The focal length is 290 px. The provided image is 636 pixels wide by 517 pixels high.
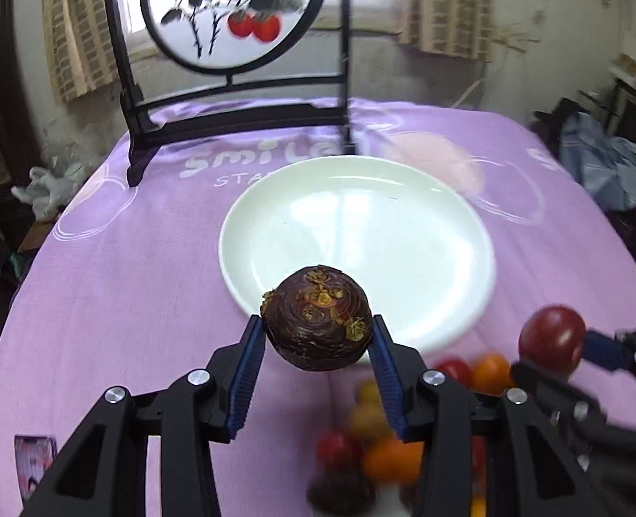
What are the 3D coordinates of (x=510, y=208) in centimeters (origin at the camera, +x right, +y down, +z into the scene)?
(25.5, -6.5, 31.7)

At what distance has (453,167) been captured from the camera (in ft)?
1.20

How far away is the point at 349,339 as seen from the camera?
4.01 inches

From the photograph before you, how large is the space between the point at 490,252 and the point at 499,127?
41.2cm

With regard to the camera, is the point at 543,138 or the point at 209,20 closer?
the point at 209,20

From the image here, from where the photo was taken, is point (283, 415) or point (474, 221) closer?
point (283, 415)

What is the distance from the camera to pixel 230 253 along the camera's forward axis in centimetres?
24.7

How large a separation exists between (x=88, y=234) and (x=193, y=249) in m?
0.18

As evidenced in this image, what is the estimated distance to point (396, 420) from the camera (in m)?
0.07

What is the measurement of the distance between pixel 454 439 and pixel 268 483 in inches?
6.33

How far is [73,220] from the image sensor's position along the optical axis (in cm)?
30.8

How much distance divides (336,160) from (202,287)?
0.21m

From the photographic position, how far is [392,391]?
0.259 feet

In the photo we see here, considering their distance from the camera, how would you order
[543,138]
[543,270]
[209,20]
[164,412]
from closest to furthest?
1. [164,412]
2. [543,270]
3. [209,20]
4. [543,138]

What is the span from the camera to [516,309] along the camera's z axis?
231 mm

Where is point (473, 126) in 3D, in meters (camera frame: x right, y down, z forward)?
(0.304, -0.254, 0.458)

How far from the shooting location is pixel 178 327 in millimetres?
226

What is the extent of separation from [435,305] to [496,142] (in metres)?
0.38

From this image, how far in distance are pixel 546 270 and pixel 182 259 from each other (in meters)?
0.40

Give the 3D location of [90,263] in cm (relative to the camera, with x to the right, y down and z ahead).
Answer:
(-27.0, 0.8, 26.5)

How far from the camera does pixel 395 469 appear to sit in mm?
127

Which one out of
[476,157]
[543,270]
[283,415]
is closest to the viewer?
[283,415]
